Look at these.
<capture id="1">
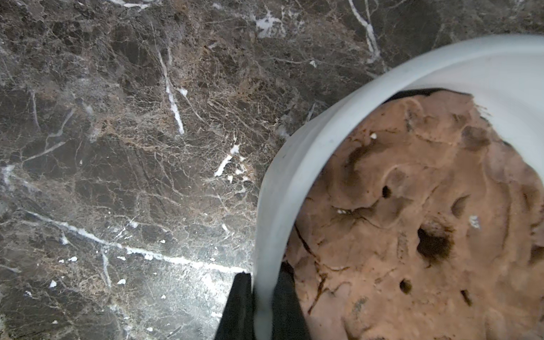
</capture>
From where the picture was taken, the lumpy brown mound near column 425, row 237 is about 5.0 inches away.
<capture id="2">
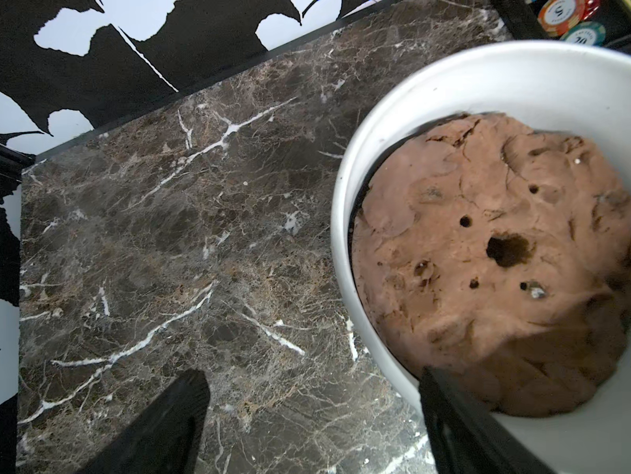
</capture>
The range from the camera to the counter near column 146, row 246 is 13.9 inches.
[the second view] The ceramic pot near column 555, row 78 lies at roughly 6.1 inches from the camera.
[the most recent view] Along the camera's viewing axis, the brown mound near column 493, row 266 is 6.3 inches out.
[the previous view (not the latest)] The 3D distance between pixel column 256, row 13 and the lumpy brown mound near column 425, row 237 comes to 9.5 inches.
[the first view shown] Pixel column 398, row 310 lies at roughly 4.8 inches from the camera.
